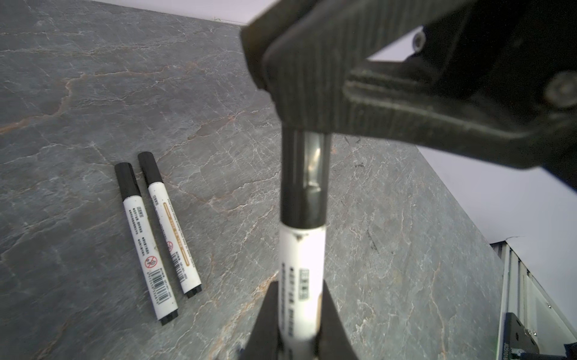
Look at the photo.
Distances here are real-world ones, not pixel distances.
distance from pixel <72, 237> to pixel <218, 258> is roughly 0.112 m
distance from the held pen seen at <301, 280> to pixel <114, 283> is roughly 0.183 m
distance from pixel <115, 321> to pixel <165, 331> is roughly 0.035 m
